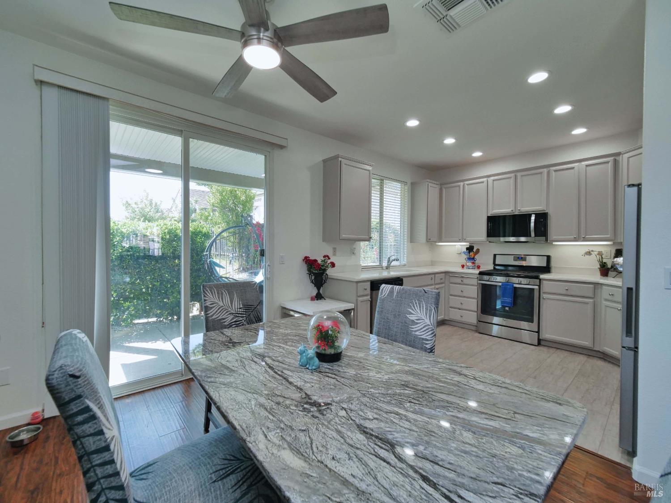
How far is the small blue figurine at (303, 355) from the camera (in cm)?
126.8
